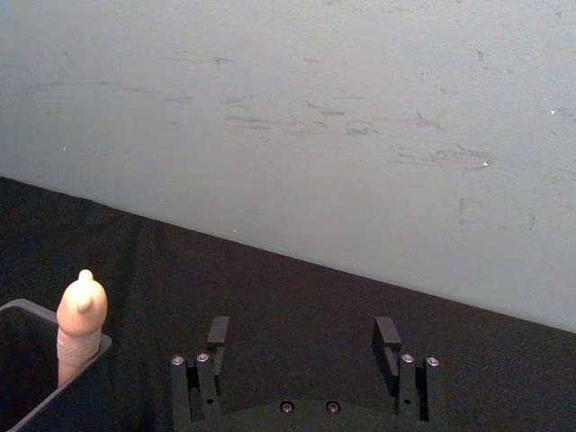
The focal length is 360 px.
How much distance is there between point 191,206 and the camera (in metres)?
0.478

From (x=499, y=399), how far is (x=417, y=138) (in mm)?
230

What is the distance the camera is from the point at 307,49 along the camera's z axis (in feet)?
1.107

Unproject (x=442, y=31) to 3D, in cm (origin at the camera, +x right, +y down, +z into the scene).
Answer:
(13.0, -15.3, 29.1)

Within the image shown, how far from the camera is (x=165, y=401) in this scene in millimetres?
261

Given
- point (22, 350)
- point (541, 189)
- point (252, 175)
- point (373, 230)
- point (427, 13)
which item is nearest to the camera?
point (22, 350)

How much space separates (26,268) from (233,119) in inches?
11.08

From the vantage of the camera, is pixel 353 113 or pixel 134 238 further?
pixel 134 238

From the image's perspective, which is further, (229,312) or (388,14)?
(229,312)

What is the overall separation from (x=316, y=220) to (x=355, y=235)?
48 millimetres

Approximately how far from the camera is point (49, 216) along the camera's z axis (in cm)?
48.7

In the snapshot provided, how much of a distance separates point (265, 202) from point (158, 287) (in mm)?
154

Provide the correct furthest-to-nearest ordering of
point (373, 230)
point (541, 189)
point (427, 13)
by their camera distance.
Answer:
1. point (373, 230)
2. point (541, 189)
3. point (427, 13)

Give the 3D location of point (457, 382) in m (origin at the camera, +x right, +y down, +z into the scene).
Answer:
(0.140, 0.136, 0.288)

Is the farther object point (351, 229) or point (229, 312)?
point (351, 229)

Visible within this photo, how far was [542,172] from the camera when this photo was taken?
1.007ft

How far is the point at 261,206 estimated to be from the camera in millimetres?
435

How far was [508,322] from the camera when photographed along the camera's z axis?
1.145ft

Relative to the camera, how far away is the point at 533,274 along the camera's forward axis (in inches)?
13.62

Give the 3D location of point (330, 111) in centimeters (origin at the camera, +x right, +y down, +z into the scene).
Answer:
(4.5, -10.5, 35.5)

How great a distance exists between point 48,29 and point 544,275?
63.2cm

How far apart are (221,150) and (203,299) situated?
6.88 inches

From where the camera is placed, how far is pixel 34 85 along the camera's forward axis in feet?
1.613
